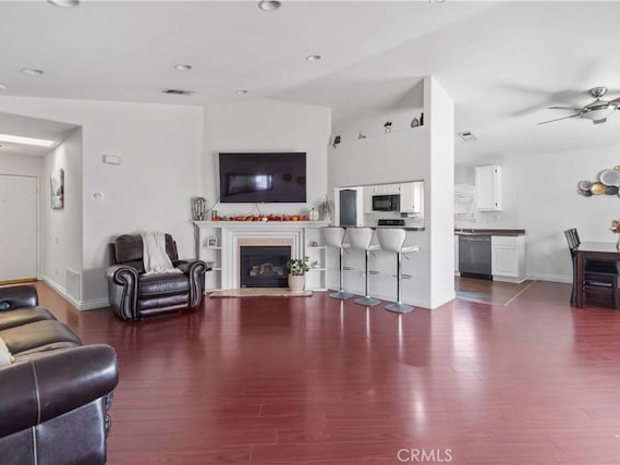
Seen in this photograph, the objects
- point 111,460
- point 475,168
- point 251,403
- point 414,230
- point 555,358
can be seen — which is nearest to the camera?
point 111,460

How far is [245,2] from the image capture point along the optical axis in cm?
268

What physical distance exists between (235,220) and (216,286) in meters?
1.11

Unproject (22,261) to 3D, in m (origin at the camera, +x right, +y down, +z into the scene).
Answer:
(-5.42, 0.55, 6.72)

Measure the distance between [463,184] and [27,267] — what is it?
8903 mm

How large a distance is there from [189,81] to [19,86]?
1912 millimetres

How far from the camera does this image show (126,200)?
4.99 meters

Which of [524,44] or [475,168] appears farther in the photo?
[475,168]

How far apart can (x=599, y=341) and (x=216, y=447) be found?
11.5 feet

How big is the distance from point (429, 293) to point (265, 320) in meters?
2.08

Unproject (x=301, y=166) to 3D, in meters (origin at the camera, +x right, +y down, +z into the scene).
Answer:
(-0.13, -1.05, 5.41)

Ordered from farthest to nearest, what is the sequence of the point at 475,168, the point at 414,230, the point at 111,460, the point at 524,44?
the point at 475,168 → the point at 414,230 → the point at 524,44 → the point at 111,460

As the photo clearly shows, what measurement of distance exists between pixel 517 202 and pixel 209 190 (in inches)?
229

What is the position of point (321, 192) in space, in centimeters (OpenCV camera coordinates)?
(20, -65, 552)

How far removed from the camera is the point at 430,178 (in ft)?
14.0

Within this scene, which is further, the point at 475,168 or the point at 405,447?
the point at 475,168

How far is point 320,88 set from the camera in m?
4.67

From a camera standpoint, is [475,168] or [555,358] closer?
[555,358]

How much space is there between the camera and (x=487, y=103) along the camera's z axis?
478cm

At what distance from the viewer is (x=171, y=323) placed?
3.87 metres

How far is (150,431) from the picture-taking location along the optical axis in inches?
74.4

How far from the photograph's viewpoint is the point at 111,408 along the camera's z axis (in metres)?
2.11

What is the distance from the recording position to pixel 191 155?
542cm
